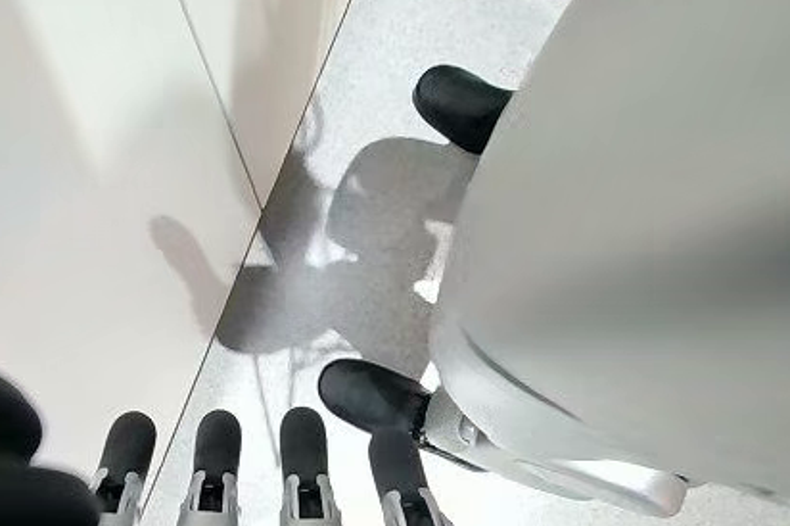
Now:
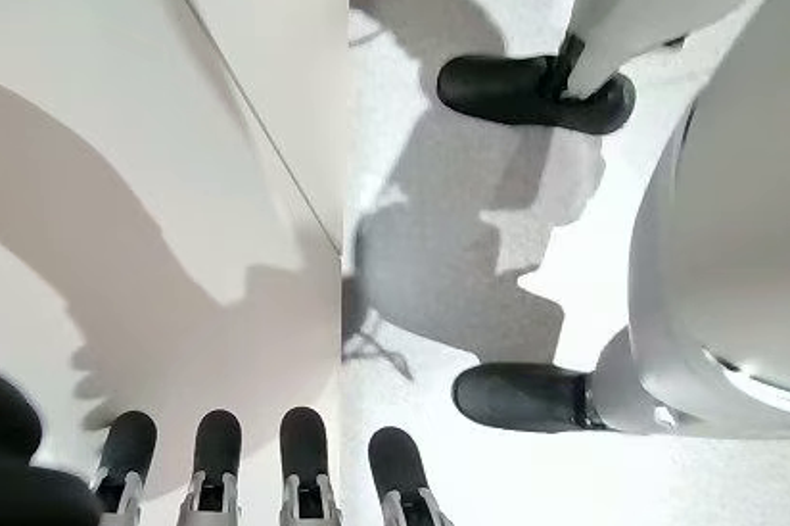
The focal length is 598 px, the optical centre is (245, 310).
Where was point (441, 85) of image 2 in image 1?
[420, 88]
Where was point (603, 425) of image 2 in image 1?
[430, 444]
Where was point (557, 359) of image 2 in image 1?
[422, 378]
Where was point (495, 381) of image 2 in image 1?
[361, 376]
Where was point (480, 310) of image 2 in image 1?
[372, 310]
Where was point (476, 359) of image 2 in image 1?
[351, 353]
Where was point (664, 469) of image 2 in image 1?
[472, 505]
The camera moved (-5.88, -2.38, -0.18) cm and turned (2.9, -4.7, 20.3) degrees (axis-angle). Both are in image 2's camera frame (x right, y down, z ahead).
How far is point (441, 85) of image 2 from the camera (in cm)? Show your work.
In image 1: (420, 88)
Lens distortion: small
Without the rotation = (420, 88) rotated by (-2.9, 4.7, -20.3) degrees = (386, 62)
Disparity in x = 386 - 441 = -55 px
Pixels from centre = 386 - 245 = 141 px
Depth = (focal length · move right - pixels from centre · move ahead) / disparity = (598 · (-5.88) - 141 · (-0.18)) / (-55) = (-3516.24 - (-25.38)) / (-55) = -3490.86 / (-55) = 63.5 cm
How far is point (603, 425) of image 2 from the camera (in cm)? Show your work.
In image 1: (430, 444)
Lens distortion: too large to triangulate
Depth by eye ≈ 54.4 cm
